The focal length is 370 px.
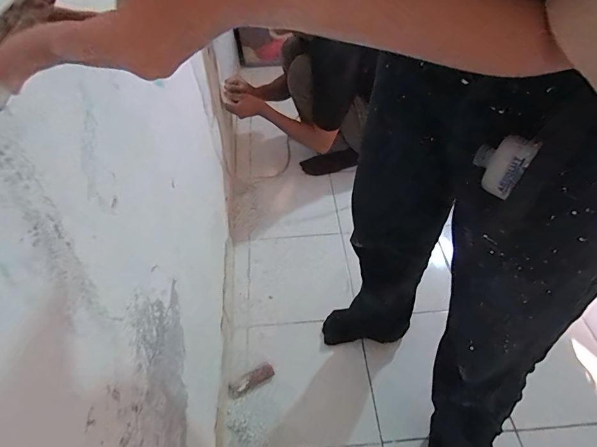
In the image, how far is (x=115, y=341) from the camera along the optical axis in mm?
372

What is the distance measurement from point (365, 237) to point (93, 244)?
47.7cm

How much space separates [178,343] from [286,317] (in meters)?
0.474

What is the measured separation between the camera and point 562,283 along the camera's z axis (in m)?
0.412

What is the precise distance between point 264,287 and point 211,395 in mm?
405

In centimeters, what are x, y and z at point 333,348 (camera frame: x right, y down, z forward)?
(9.2, 32.6, 95.6)

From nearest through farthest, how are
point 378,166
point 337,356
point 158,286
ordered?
point 158,286, point 378,166, point 337,356

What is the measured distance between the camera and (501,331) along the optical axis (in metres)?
0.446

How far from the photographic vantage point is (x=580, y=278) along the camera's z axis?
1.348 ft

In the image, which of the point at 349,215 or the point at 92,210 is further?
the point at 349,215

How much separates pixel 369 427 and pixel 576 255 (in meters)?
0.638

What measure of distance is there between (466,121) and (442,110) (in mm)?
32

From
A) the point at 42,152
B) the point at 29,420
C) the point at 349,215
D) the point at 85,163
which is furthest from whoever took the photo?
the point at 349,215

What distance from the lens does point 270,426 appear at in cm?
83.8

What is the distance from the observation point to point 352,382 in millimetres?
905

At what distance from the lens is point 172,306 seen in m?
0.552

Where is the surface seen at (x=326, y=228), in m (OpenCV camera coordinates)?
(0.095, 0.016, 1.232)

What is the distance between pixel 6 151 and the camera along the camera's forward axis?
24.4 cm

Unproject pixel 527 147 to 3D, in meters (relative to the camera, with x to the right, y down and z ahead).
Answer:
(0.219, -0.073, 0.353)

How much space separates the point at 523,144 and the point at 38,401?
1.490 ft

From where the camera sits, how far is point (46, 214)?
0.280 metres

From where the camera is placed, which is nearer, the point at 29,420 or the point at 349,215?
the point at 29,420
